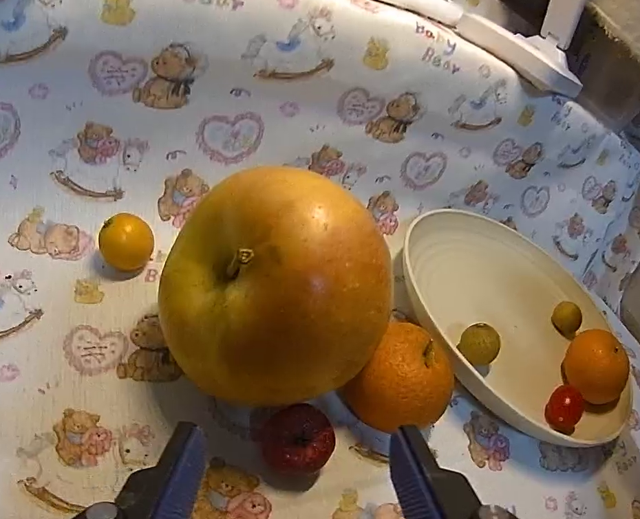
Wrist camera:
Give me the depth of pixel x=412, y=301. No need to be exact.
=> The distance from the camera to pixel x=412, y=301 is 22 centimetres.
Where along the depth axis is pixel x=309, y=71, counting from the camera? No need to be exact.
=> From the viewpoint of this photo, pixel x=309, y=71 is 21 centimetres away.
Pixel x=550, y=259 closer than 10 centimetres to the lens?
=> No
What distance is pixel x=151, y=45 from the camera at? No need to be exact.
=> The distance from the camera to pixel x=151, y=45 is 17 centimetres.
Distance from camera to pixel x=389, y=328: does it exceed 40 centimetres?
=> No
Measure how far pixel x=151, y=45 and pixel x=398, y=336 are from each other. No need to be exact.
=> Pixel x=398, y=336 lies at a distance from pixel x=151, y=45 of about 17 centimetres.
